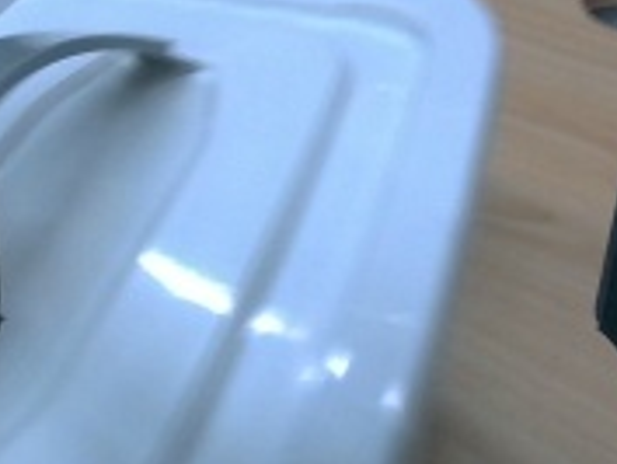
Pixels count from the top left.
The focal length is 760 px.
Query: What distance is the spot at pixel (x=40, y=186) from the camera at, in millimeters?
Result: 168 millimeters
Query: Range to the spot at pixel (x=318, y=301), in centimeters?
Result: 15.2 centimeters
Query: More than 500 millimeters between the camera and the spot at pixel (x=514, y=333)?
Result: no
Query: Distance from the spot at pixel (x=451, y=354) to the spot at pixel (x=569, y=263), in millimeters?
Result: 65 millimeters
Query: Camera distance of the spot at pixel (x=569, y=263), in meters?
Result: 0.317 meters
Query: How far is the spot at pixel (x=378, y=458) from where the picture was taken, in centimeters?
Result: 13.1 centimeters
